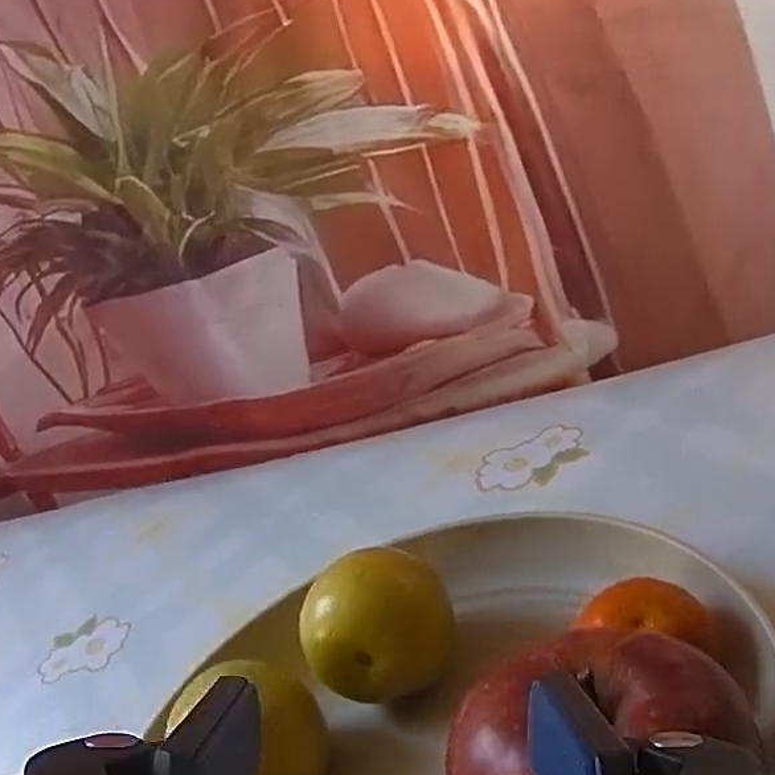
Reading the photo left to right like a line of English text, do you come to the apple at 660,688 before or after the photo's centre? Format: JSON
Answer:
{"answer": "after"}
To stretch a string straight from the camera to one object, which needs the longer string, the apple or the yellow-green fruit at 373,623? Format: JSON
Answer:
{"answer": "the yellow-green fruit"}
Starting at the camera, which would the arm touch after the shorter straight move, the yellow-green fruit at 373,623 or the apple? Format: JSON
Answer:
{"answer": "the apple"}
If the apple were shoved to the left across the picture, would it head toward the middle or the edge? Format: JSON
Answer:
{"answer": "the middle"}
